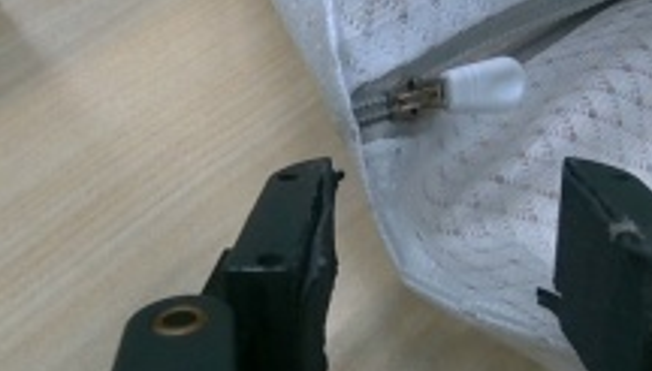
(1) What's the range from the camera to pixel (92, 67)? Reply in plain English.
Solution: The depth is 16.7 cm.
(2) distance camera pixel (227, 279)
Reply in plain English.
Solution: 7.2 cm from the camera.
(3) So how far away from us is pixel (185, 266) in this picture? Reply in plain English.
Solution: Close to 13.6 cm.
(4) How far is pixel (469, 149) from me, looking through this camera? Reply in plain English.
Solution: I'd say 12.2 cm.
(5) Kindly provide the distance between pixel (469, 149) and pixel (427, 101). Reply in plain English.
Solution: Somewhere around 1.7 cm.
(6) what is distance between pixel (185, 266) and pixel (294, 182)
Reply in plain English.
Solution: My estimate is 5.4 cm.
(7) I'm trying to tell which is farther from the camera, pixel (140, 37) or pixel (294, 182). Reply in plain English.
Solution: Pixel (140, 37), I'd say.
